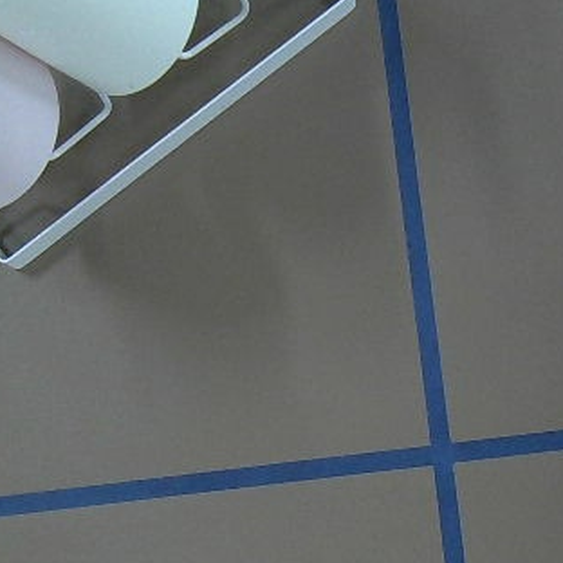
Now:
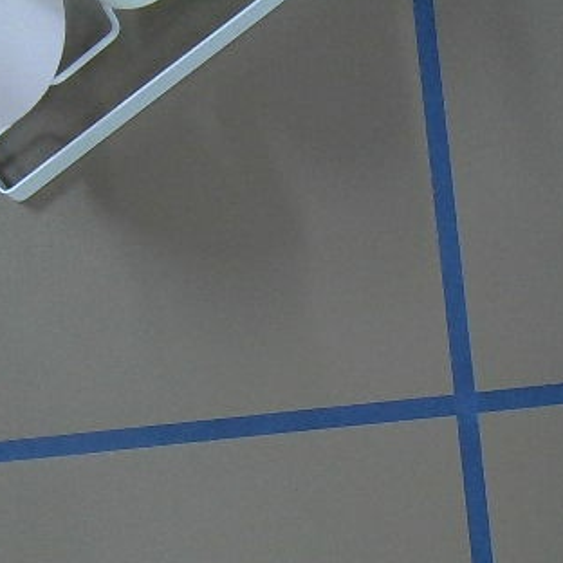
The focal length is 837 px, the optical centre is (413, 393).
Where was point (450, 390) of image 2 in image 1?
[427, 441]
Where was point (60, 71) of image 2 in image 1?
[57, 147]
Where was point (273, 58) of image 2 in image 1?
[256, 132]
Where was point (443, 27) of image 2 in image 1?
[415, 101]
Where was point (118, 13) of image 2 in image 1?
[109, 96]
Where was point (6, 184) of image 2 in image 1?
[4, 254]
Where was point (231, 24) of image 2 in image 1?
[216, 101]
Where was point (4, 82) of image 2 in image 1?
[2, 167]
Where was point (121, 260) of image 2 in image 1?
[114, 323]
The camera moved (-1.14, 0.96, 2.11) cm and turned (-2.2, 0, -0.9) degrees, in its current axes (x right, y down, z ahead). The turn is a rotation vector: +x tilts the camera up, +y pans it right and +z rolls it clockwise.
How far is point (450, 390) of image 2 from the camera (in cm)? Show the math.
Same point in image 1: (427, 441)
Lens distortion: small
Without the rotation = (427, 441) rotated by (2.2, 0, 0.9) degrees = (426, 409)
Shift in x = 426 - 450 = -24 px
Pixels from centre = 426 - 413 = 13 px
Depth = (focal length × move right - pixels from centre × move ahead) / shift = (837 × (-1.14) - 13 × 2.11) / (-24) = (-954.18 - 27.43) / (-24) = -981.61 / (-24) = 40.9 cm
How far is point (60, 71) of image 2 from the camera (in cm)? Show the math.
Same point in image 1: (57, 147)
Lens distortion: small
Without the rotation = (57, 147) rotated by (2.2, 0, 0.9) degrees = (57, 106)
Shift in y = 106 - 71 = 35 px
Pixels from centre = 106 - 393 = -287 px
Depth = (focal length × move down - pixels from centre × move ahead) / shift = (837 × 0.96 - (-287) × 2.11) / 35 = (803.52 - (-605.57)) / 35 = 1409.09 / 35 = 40.3 cm
